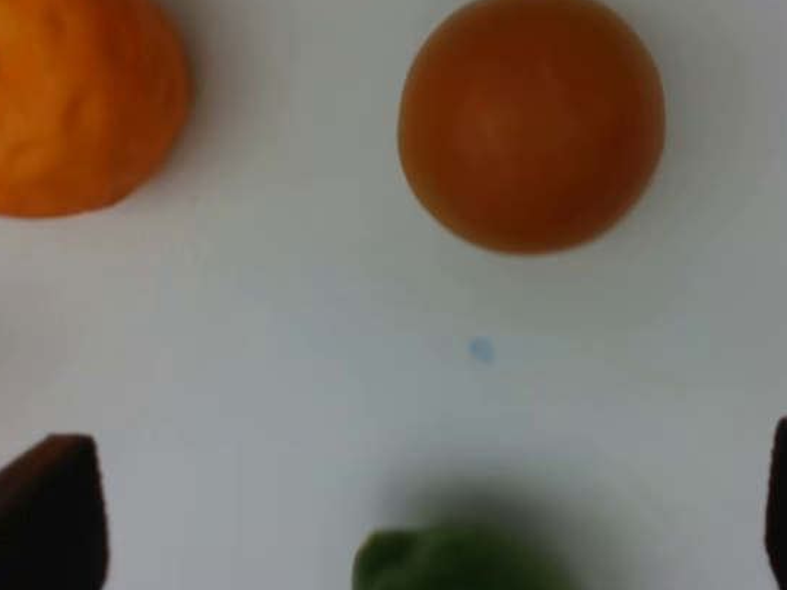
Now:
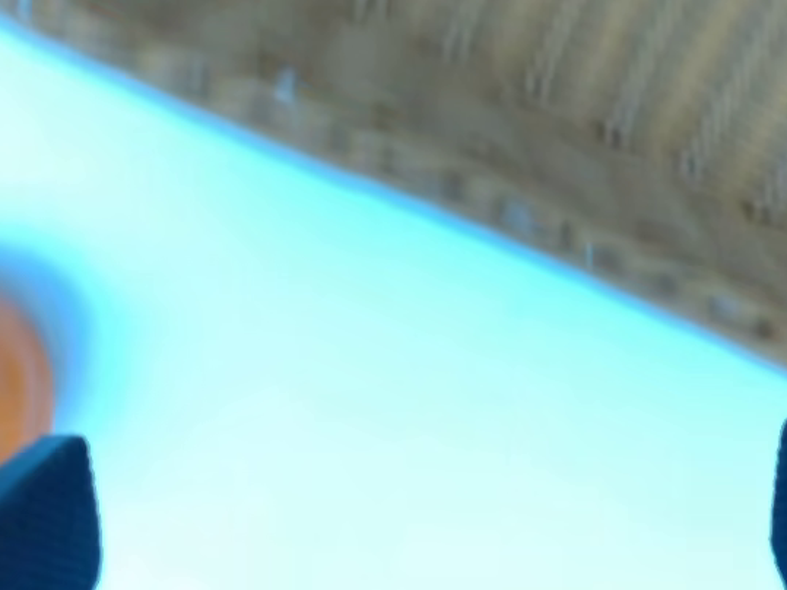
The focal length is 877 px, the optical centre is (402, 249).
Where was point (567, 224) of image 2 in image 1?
out of view
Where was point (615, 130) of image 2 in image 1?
out of view
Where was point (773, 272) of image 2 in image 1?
out of view
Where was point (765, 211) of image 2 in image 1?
out of view
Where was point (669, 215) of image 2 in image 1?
out of view
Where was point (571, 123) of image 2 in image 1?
out of view
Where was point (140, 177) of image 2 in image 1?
out of view
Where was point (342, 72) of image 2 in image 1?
out of view
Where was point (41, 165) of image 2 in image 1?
out of view
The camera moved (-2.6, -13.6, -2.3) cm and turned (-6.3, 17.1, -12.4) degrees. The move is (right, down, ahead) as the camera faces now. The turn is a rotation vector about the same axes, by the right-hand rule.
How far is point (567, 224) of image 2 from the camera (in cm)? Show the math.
Match in image 1: out of view, so can't triangulate
Depth by eye ≈ 18.3 cm
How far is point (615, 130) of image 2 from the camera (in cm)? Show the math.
Match in image 1: out of view, so can't triangulate
Depth by eye ≈ 22.9 cm
